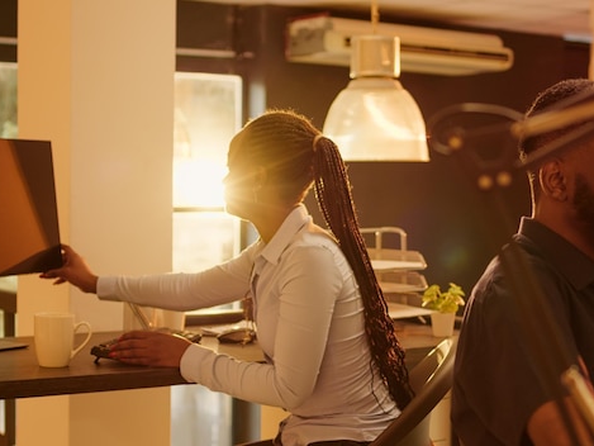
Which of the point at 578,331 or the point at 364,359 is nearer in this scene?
the point at 578,331

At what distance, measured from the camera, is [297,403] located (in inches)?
77.9

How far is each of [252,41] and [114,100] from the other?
8.93 feet

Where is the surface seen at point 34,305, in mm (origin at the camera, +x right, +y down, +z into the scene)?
(-774, 245, 3058)

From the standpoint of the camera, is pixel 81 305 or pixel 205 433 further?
pixel 205 433

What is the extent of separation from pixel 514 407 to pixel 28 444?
220cm

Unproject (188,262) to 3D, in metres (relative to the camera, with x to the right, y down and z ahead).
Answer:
(-0.58, 0.21, 5.48)

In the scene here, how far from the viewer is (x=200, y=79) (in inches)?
217

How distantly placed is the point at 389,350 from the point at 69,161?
1.21 meters

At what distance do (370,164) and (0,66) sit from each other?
6.94 ft

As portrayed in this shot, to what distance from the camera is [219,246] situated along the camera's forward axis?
563 centimetres

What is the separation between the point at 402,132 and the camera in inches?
127

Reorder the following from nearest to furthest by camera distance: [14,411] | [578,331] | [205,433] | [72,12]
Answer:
[578,331]
[72,12]
[14,411]
[205,433]

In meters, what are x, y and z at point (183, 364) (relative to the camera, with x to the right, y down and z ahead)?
(-0.23, 0.29, 2.09)

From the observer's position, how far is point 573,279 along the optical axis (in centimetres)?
142

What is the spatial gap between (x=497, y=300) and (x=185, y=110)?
4.31 m

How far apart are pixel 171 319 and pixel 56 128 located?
64 cm

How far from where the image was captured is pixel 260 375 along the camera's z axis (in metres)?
2.00

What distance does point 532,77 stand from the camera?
6.67 m

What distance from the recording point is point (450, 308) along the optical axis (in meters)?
3.19

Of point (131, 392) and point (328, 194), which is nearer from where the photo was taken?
point (328, 194)

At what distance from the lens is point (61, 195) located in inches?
115

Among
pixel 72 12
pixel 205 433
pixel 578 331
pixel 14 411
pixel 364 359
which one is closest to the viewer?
pixel 578 331
